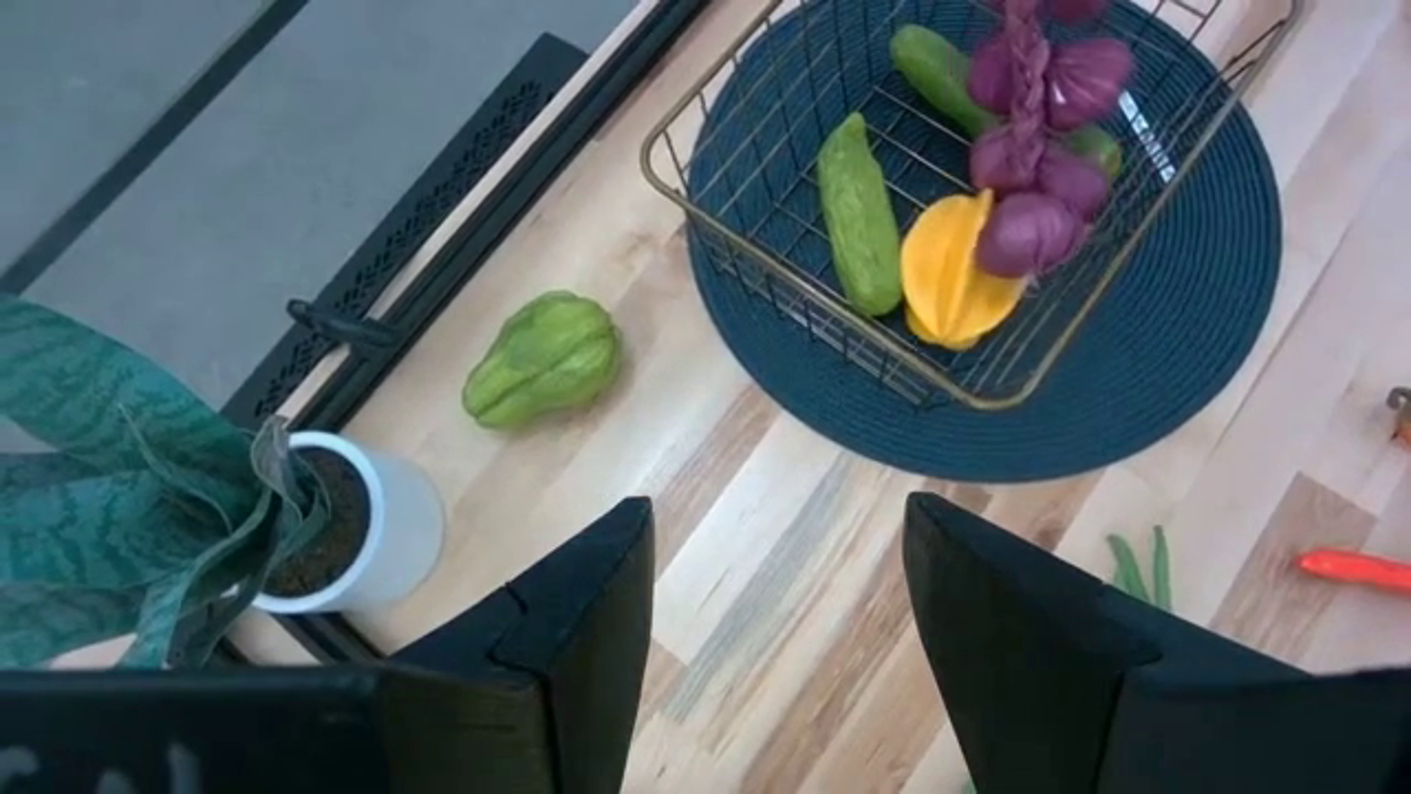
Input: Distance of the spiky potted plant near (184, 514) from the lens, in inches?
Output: 11.8 in
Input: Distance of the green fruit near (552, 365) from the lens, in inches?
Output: 16.2 in
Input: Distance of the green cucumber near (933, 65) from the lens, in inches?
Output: 18.2 in
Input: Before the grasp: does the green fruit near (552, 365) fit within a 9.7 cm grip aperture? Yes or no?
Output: yes
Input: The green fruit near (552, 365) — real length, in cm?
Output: 10.4 cm
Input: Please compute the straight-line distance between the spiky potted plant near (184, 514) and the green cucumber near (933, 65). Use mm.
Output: 484 mm
